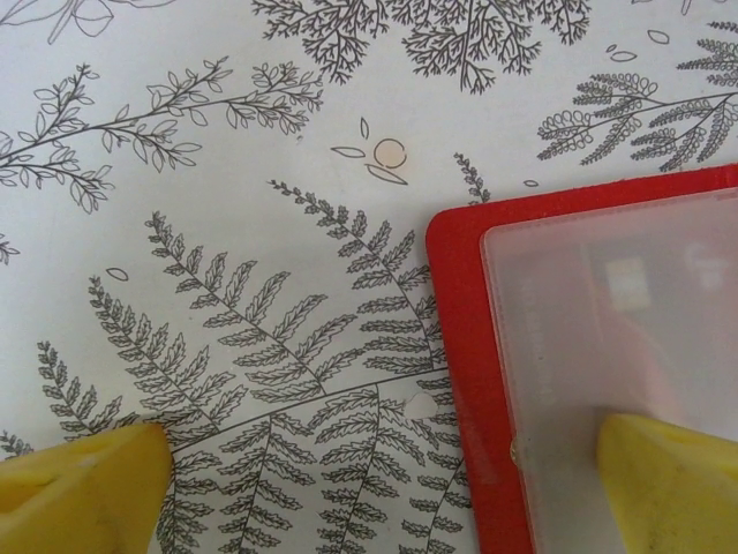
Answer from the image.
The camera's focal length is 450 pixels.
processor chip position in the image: not in view
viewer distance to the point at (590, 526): 0.095 metres
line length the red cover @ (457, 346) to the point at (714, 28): 0.101 metres
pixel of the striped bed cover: not found
